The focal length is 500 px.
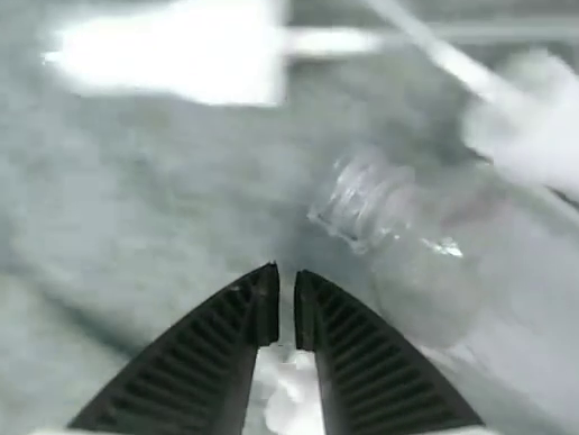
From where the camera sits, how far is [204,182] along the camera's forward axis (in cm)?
12.6

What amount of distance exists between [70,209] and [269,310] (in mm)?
56

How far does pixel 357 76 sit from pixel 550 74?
4.4 cm

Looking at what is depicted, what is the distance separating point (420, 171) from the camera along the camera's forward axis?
0.395 feet

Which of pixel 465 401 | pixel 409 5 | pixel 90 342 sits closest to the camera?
pixel 465 401

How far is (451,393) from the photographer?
89 millimetres

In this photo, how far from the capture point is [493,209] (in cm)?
12.2

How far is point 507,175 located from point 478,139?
12 millimetres

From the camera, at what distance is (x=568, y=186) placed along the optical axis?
11.9 cm

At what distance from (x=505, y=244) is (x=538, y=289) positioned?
16 mm

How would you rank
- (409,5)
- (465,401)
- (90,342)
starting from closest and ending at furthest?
(465,401) < (409,5) < (90,342)

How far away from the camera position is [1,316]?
142 mm

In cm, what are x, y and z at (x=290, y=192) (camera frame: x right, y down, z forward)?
(0.0, -0.6, 12.5)

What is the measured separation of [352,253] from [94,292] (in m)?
0.07

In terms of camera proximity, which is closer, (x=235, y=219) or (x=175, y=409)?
(x=175, y=409)

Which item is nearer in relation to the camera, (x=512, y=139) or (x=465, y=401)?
(x=465, y=401)

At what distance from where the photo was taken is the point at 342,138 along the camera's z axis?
119mm

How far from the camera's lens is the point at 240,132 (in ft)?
0.40

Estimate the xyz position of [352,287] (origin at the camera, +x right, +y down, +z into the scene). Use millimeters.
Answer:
(17, 18, 133)

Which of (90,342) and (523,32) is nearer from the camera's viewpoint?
(523,32)

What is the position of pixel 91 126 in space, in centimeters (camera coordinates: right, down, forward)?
(-4.7, -2.2, 12.3)

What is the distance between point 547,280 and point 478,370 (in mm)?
31

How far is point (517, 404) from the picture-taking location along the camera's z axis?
0.14 m
